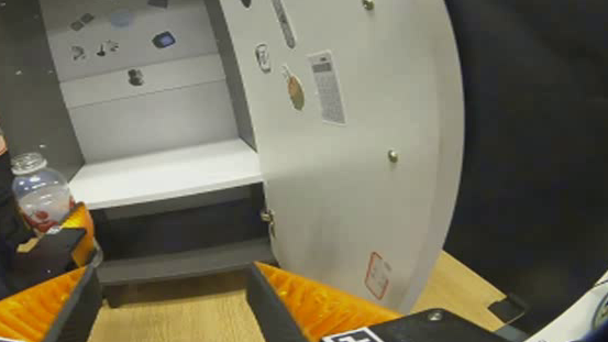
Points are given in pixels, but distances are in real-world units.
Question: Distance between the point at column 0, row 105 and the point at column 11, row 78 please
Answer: 3.1 centimeters

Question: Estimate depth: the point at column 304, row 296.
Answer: 11.2 centimeters

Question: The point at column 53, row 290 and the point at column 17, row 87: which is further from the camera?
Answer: the point at column 17, row 87

